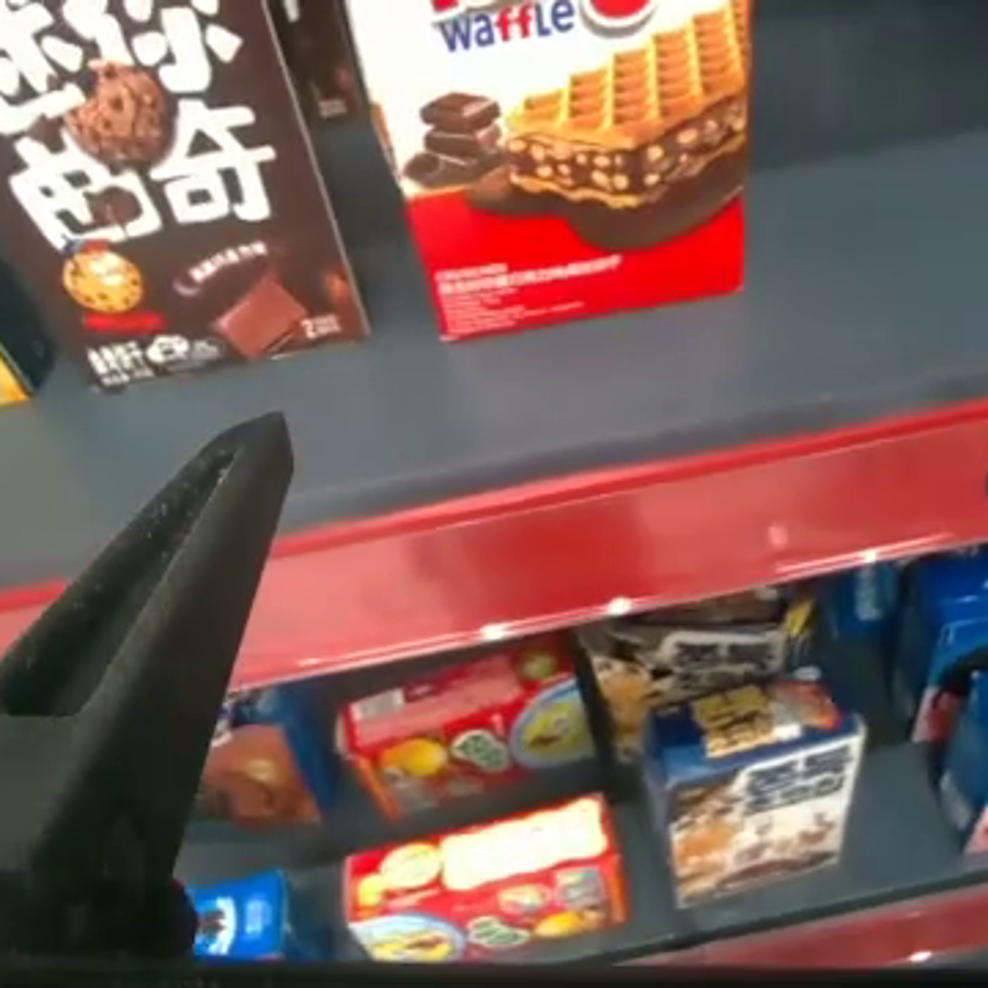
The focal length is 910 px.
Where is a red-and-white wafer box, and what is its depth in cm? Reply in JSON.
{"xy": [580, 138], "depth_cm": 24.4}
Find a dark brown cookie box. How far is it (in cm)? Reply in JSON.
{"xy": [130, 166], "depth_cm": 23.9}
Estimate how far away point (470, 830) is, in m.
0.51
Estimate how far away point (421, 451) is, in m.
0.25
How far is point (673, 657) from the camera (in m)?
0.52
